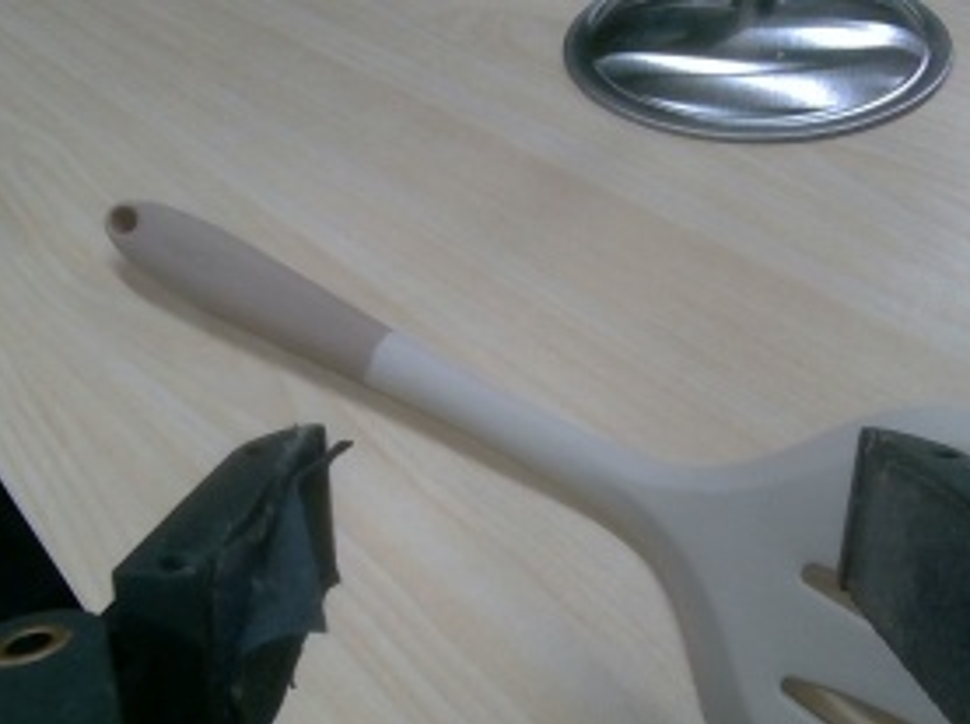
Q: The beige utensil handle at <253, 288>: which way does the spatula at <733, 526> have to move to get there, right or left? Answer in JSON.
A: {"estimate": "left"}
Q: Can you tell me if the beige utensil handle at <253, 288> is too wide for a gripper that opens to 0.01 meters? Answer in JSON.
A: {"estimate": true}
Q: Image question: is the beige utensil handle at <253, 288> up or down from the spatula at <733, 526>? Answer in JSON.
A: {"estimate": "up"}
